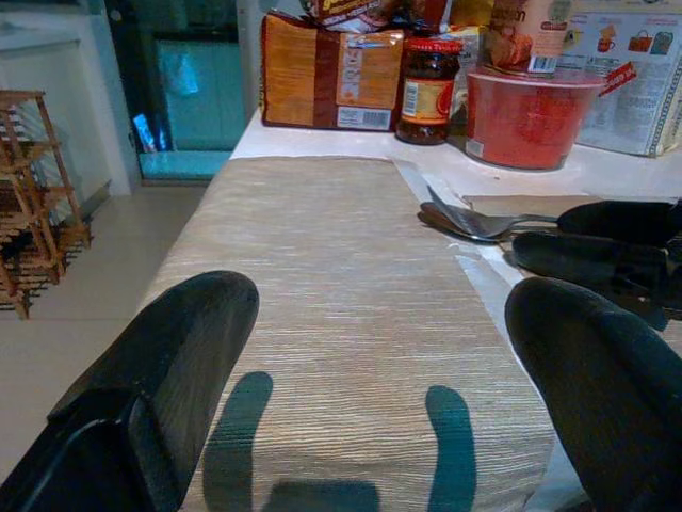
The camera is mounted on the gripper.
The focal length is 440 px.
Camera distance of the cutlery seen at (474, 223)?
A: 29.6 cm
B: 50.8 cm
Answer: A
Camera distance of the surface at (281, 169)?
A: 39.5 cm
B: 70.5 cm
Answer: A
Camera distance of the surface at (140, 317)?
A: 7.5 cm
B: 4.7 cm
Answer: A
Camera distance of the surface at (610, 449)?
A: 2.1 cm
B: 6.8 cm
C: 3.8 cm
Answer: B
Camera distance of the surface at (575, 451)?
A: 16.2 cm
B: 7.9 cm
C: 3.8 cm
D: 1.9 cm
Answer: B
